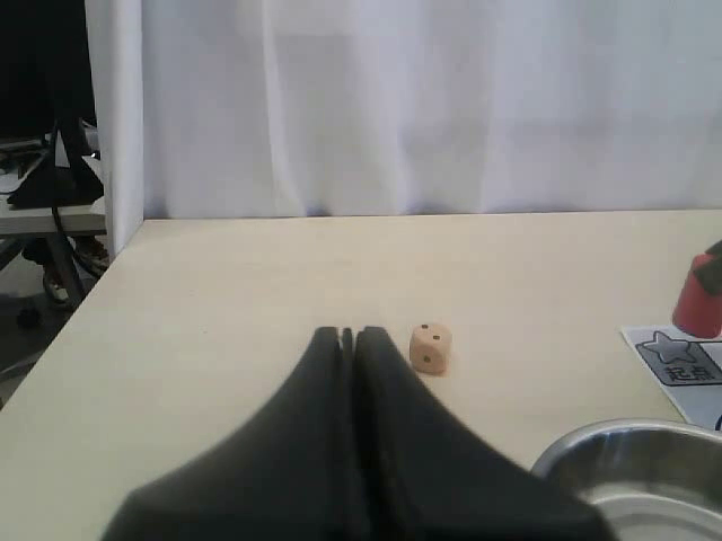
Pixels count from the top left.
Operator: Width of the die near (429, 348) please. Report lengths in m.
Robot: 0.031
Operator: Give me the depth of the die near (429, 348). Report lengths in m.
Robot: 0.423
